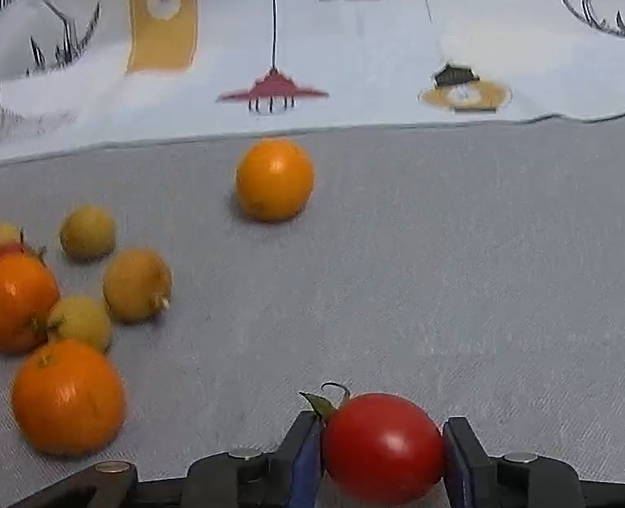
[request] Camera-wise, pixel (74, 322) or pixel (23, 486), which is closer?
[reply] Pixel (23, 486)
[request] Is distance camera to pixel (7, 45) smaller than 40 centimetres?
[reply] No
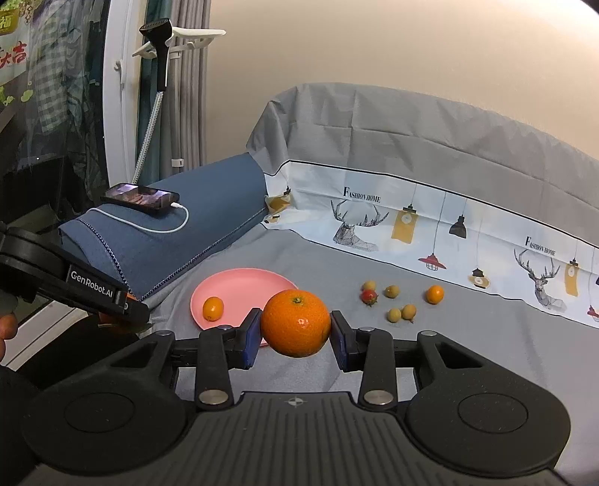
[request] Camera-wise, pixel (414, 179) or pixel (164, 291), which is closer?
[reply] Pixel (164, 291)
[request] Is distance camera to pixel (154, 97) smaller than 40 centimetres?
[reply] No
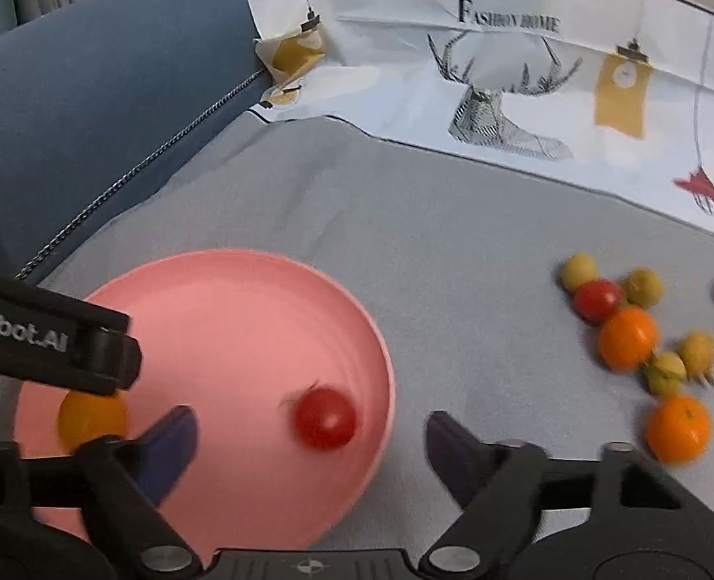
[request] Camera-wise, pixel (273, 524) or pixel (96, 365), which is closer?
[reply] Pixel (96, 365)
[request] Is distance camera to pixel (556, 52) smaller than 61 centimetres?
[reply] Yes
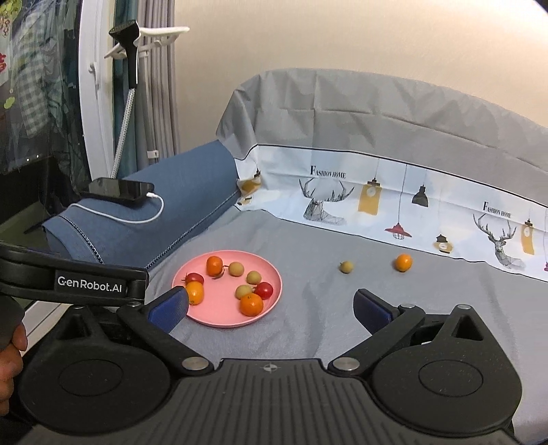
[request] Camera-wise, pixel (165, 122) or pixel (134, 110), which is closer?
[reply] Pixel (134, 110)
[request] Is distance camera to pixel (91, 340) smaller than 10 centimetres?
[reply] Yes
